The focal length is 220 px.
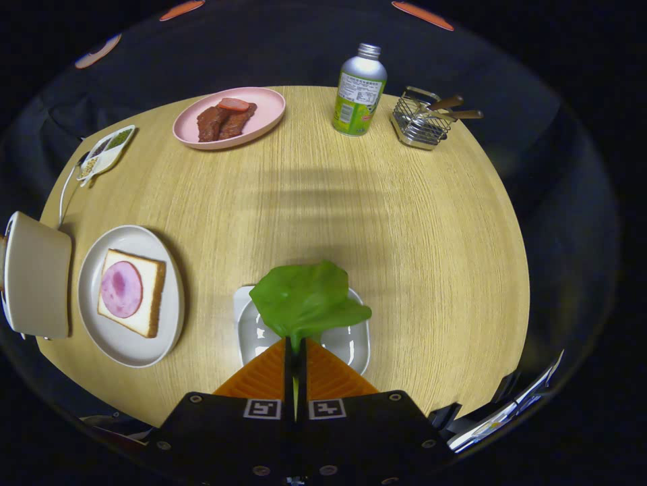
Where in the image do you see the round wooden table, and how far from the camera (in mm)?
(399,223), 275 mm

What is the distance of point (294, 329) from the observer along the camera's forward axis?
133 millimetres

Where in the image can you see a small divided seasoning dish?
(106, 152)

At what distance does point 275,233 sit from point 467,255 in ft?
0.877

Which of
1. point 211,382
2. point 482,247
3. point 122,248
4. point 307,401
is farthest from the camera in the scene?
point 482,247

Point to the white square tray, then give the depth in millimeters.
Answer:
[355, 344], 214 millimeters

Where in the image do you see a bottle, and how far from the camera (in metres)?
[359,91], 0.223 metres

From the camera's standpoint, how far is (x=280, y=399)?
0.226 ft

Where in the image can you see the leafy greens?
[304, 297]

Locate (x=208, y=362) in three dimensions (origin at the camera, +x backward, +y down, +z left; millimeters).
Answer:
(-194, 159, 129)

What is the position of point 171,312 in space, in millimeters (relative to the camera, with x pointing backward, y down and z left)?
(-199, 92, 173)

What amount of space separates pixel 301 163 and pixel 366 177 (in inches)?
3.65

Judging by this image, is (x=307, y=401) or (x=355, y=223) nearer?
(x=307, y=401)

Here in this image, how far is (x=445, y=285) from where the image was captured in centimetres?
25.2

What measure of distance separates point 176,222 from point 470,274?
41.0 centimetres

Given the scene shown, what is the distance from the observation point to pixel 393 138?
333mm

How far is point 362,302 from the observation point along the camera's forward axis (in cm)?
23.6

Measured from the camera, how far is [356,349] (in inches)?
8.35

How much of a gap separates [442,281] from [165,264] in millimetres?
346

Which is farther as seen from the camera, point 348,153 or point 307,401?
point 348,153

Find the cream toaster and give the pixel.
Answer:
(37, 275)

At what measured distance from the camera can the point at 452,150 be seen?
0.345 m

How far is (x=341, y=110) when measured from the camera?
0.897ft
